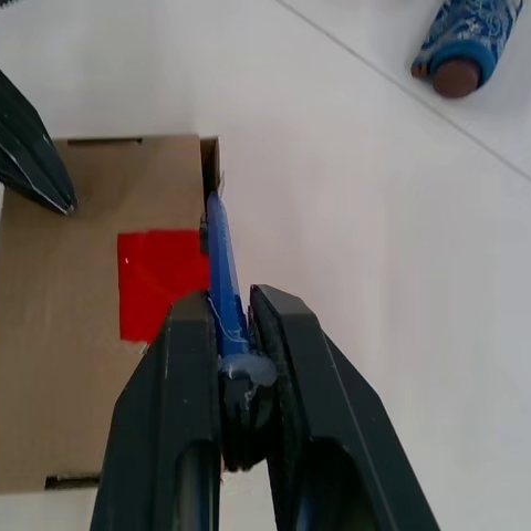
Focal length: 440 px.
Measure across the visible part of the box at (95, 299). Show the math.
Actual size: about 14.5 cm
Opposite edges: (71, 487), (117, 140)
Apparent size = sqrt((117 - 71)^2 + (487 - 140)^2) = 350 px
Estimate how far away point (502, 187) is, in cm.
27.0
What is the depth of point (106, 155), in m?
0.200
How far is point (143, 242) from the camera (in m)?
0.183
